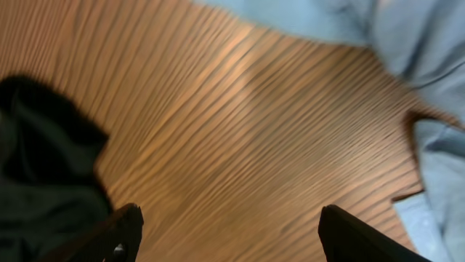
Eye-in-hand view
What's the along-axis gap between the gripper tips and the gathered black fabric @ (54, 200), in centimetres?
Answer:
15.1 centimeters.
Does the end effector need a leftward or rightward shift to align with the gathered black fabric @ (54, 200)?
Answer:
Left for the gathered black fabric @ (54, 200).
